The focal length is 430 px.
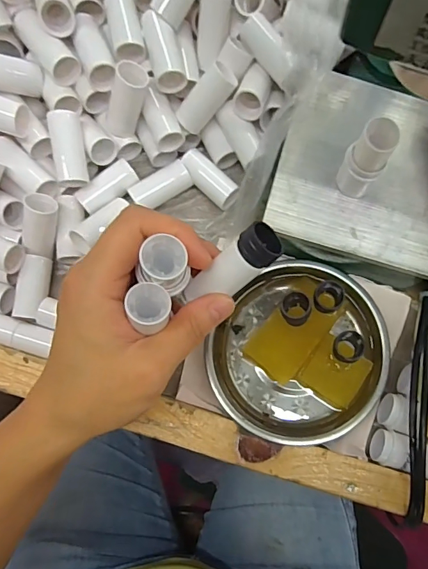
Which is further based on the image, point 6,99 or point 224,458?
point 6,99

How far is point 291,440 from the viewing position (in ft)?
0.950

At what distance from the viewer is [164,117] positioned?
32.7 centimetres

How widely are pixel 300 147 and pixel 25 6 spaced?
0.199 meters

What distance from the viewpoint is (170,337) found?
21.6 cm

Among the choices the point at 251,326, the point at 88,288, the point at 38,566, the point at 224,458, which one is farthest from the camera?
the point at 38,566

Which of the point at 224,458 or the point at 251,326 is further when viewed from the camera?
the point at 251,326

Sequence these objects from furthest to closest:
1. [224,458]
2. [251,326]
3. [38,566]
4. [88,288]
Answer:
[38,566], [251,326], [224,458], [88,288]

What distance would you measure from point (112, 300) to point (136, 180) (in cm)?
16.1

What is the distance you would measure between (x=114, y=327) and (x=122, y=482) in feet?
1.026

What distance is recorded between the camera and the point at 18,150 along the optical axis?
336 mm

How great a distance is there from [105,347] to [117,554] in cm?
31.8

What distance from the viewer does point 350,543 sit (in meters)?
0.394

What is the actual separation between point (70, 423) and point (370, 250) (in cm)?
21.3

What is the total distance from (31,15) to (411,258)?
0.974ft

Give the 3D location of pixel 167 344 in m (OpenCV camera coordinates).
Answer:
(-0.021, 0.033, 0.215)

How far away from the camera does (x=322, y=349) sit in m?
0.307

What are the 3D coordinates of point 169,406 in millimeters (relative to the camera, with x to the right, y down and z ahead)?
(-28, 90, 297)

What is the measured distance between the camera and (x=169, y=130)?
0.328 m

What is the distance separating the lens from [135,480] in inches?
18.26

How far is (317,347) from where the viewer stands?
1.007ft

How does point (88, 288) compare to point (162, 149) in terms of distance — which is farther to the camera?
point (162, 149)

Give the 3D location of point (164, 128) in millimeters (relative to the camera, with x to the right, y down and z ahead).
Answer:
(-30, -102, 328)
